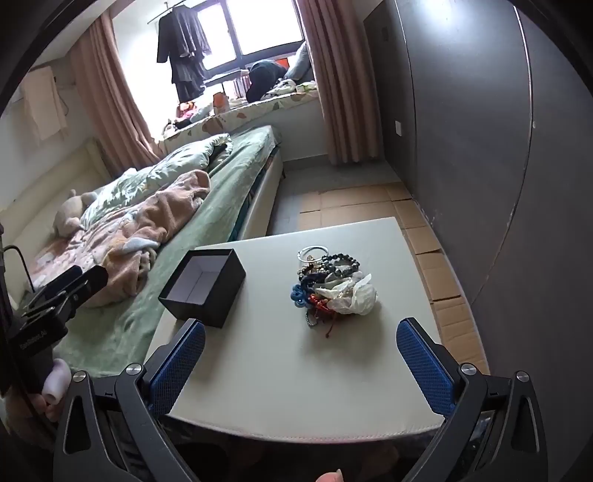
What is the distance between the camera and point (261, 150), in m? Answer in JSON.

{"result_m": 1.145}

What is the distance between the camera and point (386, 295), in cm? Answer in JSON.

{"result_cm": 29.2}

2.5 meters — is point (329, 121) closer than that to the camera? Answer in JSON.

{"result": true}

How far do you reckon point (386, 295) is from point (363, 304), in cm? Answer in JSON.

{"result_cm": 5.6}

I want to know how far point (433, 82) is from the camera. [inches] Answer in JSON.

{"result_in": 22.1}

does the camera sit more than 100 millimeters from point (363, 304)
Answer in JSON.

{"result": true}

